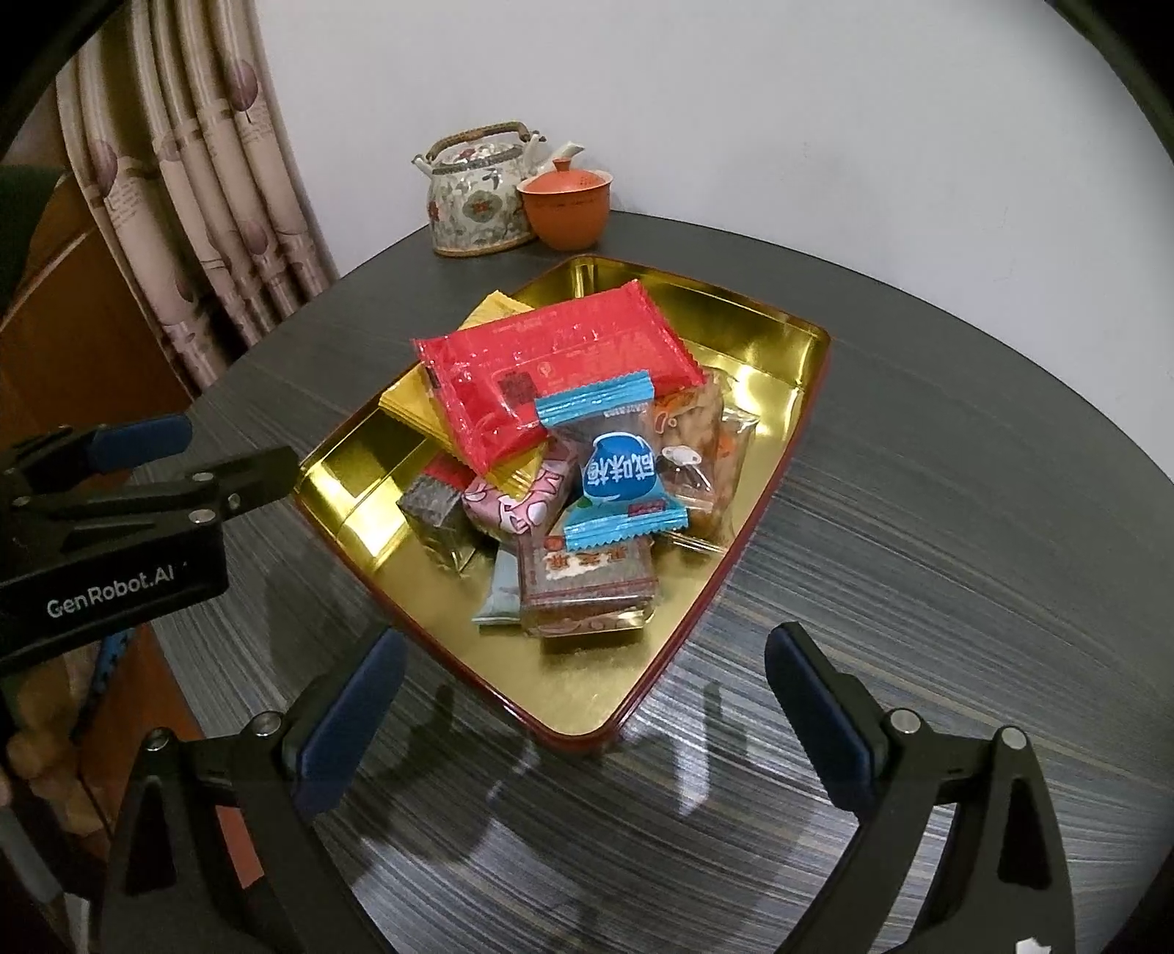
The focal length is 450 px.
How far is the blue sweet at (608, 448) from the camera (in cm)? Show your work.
True span ≈ 5.6 cm
Edges: (594, 384), (628, 538)
Span in the image = √((628 - 594)² + (538 - 384)²) = 158 px
Depth = focal length × true span / span in the image = 450 × 5.6 / 158 = 15.9 cm
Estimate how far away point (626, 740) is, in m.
0.152
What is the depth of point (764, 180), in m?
0.331
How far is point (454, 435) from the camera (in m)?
0.158
